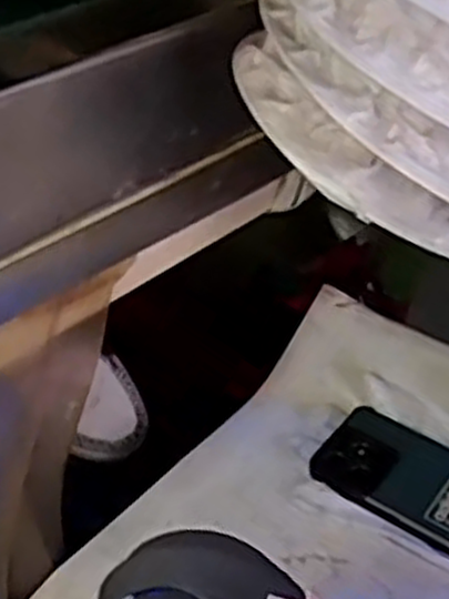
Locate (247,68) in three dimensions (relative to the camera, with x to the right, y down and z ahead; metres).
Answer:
(0.011, -0.110, 0.442)

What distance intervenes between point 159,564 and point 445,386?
1.296ft

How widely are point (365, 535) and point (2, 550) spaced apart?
9.82 inches

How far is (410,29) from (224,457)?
34.6 centimetres

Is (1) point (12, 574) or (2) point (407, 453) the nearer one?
(1) point (12, 574)

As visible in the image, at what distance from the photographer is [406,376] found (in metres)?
0.69

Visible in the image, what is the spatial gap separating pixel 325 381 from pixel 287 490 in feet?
0.37

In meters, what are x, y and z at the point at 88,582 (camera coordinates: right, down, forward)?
(-0.089, 0.185, 0.555)

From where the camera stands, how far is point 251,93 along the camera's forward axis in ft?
1.43

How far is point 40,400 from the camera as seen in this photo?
49.7 cm

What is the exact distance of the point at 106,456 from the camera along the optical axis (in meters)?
0.69

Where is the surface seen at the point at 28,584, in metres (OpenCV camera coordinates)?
(-0.125, 0.180, 0.539)

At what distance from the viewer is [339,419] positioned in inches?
27.08

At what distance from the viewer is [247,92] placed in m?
0.43

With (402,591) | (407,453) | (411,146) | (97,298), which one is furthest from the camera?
(407,453)

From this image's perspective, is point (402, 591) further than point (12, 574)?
Yes

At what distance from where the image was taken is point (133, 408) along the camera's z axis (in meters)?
0.71

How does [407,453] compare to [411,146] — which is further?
[407,453]

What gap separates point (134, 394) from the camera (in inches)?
28.52

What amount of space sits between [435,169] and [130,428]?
0.38 meters

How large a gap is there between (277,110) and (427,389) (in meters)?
0.33

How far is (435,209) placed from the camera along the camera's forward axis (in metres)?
0.42

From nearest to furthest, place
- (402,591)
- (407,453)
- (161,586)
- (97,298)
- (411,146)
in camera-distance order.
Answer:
(161,586) → (411,146) → (97,298) → (402,591) → (407,453)
